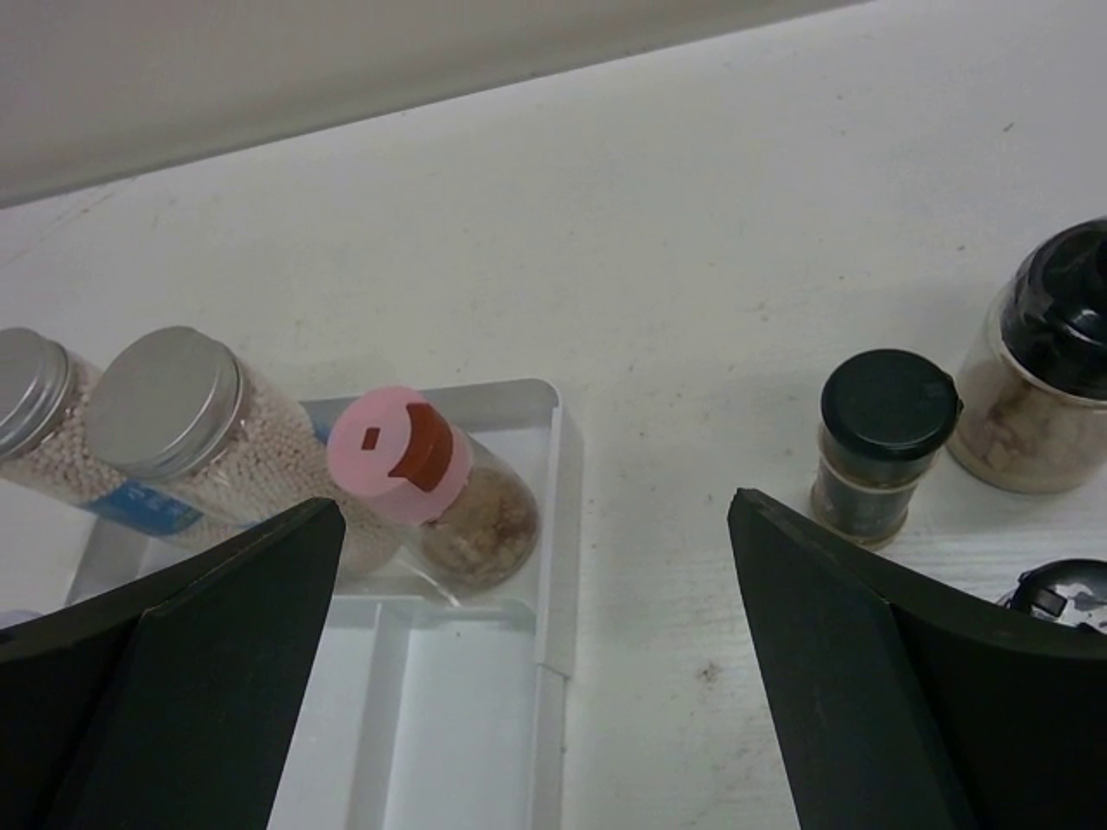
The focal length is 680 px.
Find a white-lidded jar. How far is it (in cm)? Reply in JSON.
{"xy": [185, 419], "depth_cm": 23.2}
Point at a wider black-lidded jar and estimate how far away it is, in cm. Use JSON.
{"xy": [1031, 381], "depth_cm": 22.8}
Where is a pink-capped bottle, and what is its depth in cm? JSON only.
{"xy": [459, 505], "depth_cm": 27.9}
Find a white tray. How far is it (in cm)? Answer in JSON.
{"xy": [433, 725], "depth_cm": 30.9}
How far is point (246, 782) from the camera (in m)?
0.103
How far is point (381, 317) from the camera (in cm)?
44.0
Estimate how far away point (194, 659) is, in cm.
9.0
